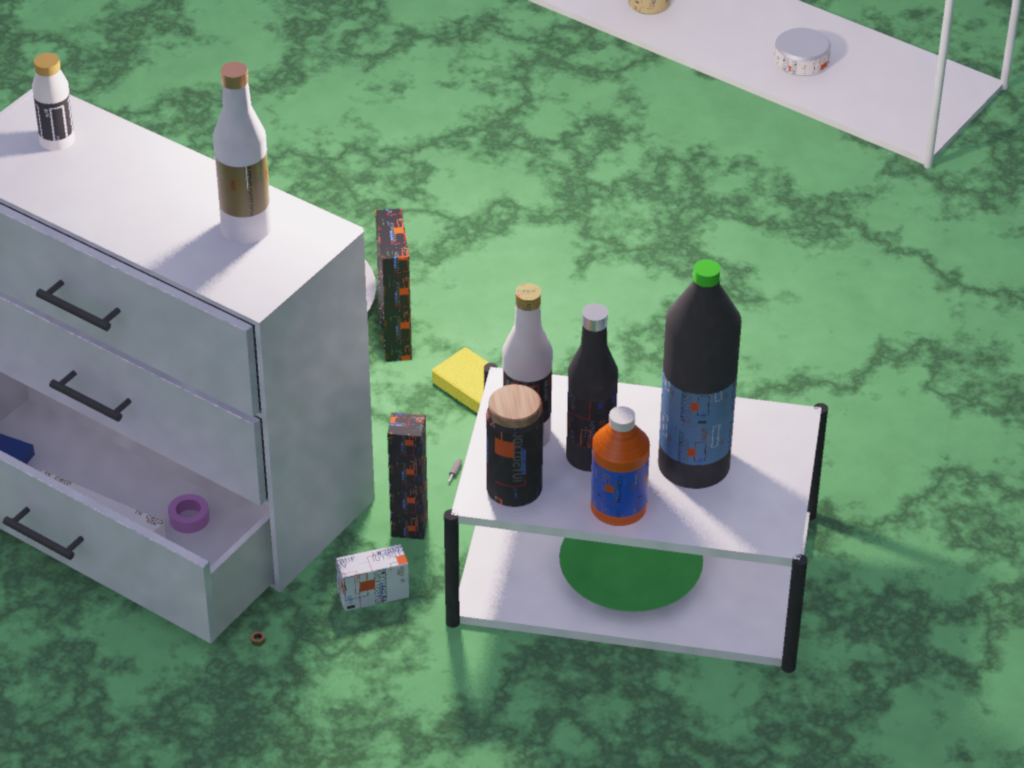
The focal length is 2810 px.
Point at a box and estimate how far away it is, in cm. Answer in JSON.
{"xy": [393, 284], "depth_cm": 371.5}
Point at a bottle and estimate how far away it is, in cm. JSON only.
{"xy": [699, 382], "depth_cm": 324.6}
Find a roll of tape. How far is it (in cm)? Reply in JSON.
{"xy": [185, 505], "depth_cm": 358.0}
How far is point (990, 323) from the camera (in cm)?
387.2
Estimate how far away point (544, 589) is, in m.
3.483
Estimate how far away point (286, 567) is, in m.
3.485
